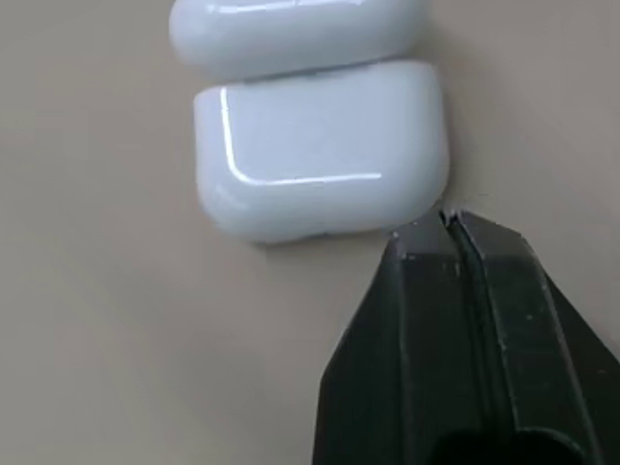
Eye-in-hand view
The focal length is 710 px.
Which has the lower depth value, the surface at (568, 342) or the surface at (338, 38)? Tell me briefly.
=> That would be the surface at (568, 342).
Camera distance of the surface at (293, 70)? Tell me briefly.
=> I'd say 11.7 centimetres.
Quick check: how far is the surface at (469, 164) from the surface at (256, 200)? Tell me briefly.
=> About 3.9 centimetres, straight-line.
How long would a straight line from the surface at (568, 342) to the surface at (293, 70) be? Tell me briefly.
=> It comes to 6.8 centimetres.
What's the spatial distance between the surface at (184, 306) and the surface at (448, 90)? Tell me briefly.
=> Estimated: 6.2 centimetres.
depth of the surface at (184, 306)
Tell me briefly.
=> 12.8 centimetres from the camera.
